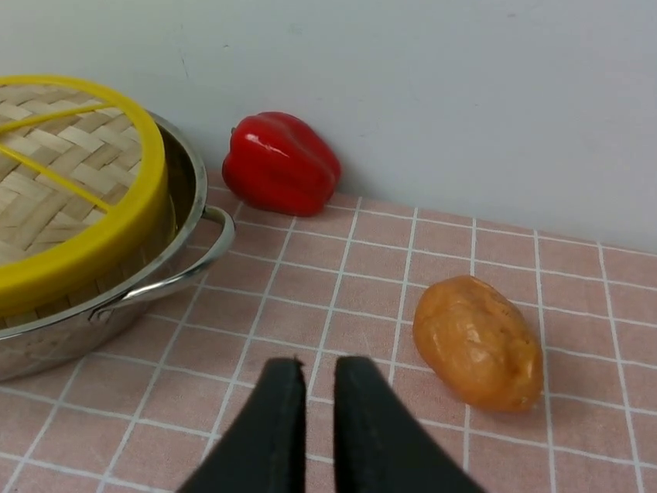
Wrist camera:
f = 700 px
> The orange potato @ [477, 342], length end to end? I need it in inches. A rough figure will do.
Somewhere around 4 in.
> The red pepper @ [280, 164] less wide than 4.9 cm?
No.
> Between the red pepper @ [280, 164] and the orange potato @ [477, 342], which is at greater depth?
The red pepper.
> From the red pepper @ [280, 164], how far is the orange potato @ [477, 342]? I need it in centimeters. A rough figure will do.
Best guess: 21 cm.
